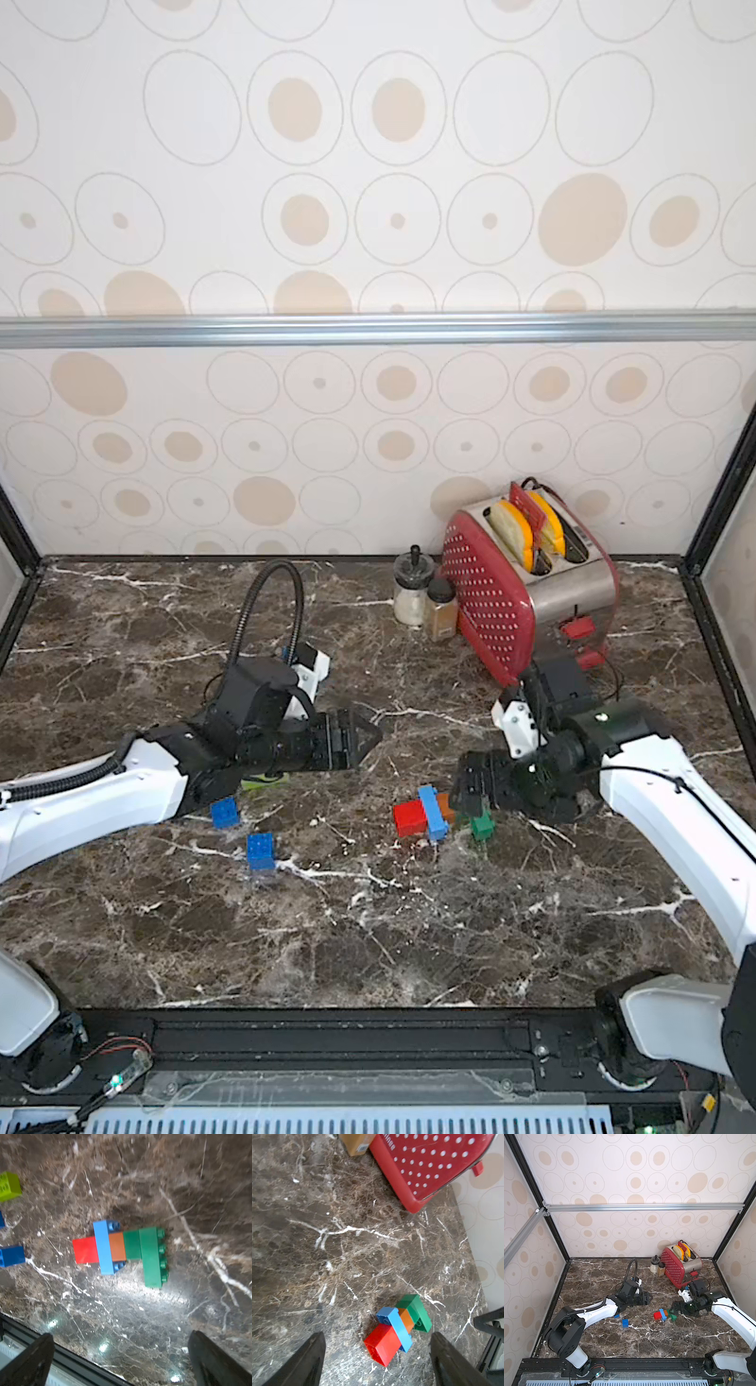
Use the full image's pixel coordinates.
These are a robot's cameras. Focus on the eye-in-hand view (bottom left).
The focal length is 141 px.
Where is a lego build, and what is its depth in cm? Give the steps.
Pixel: (118, 1247)
Opposite edges: (72, 1245), (166, 1259)
Apparent span = sqrt((166 - 72)^2 + (1259 - 1245)^2) = 95 px
Actual span: about 12.4 cm
Depth = focal length * actual span / apparent span = 141 * 12.4 / 95 = 18.4 cm
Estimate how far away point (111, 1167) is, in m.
0.19
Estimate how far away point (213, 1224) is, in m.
0.16
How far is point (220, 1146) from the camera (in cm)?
14.0
